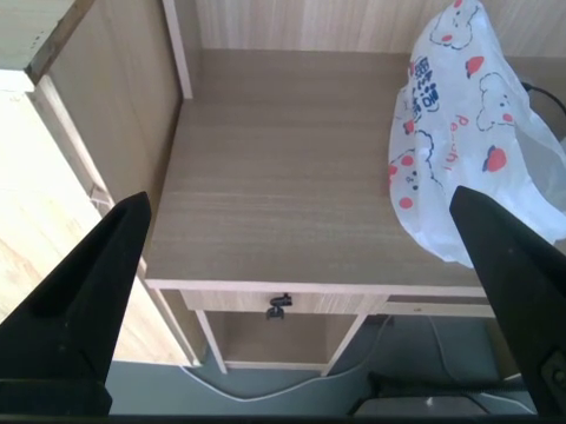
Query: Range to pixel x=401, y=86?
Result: 27.5 in
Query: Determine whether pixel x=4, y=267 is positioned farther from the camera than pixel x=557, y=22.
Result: No
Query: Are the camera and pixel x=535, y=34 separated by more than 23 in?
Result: Yes
